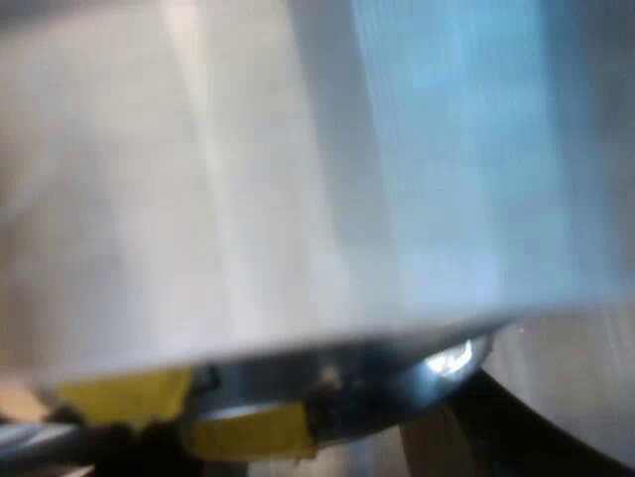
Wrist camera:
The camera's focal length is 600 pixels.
how far away is the surface at (535, 342) from the camera in this shot
Measure in cm.
Answer: From the lens, the surface at (535, 342) is about 39.1 centimeters away.
